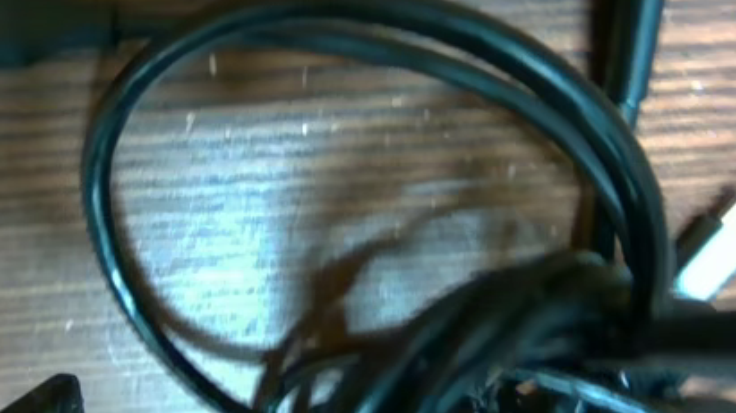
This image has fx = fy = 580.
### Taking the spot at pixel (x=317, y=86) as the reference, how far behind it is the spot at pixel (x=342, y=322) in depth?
Something like 0.025 m.

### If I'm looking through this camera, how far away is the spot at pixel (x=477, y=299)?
Approximately 0.091 m.

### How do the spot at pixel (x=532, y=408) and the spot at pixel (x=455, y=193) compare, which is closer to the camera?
The nearer one is the spot at pixel (x=532, y=408).

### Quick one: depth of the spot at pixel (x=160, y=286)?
The depth is 0.112 m.

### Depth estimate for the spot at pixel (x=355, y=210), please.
Roughly 0.113 m.

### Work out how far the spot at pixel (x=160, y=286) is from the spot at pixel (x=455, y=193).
Best guess: 0.061 m.

